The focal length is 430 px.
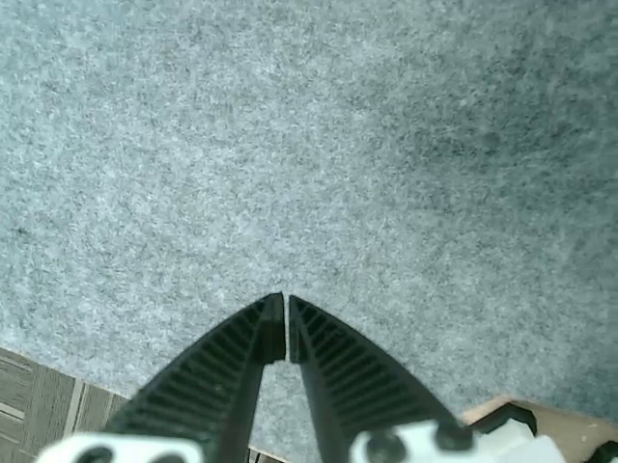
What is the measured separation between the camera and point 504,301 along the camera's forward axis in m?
0.209

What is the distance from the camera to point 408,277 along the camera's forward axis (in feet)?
0.709

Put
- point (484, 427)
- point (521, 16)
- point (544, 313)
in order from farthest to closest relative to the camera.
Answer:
point (484, 427) → point (544, 313) → point (521, 16)

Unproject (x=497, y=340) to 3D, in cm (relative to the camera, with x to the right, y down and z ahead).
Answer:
(9.3, 5.3, 21.3)

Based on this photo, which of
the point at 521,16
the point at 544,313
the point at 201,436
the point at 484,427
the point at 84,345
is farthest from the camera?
the point at 84,345

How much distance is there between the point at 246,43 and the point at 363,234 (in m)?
0.105

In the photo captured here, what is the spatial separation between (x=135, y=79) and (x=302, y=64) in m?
0.083

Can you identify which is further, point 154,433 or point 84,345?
point 84,345

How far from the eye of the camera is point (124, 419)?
0.083 m

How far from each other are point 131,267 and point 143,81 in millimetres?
97

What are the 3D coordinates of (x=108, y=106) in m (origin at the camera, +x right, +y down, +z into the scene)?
(-0.099, -0.063, 0.219)

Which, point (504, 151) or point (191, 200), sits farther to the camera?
point (191, 200)

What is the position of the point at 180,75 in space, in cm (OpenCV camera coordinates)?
(-6.1, -7.6, 21.0)

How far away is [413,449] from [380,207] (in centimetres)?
14.7

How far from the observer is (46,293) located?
24.9 cm

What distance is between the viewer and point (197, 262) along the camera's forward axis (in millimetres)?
232

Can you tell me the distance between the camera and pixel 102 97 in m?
0.218

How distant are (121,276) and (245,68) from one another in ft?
0.427

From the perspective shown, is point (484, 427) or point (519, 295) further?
point (484, 427)

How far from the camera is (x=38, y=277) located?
0.247 meters

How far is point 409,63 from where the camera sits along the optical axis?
0.636 feet

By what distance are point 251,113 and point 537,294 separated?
161 mm

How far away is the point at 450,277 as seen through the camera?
213 mm
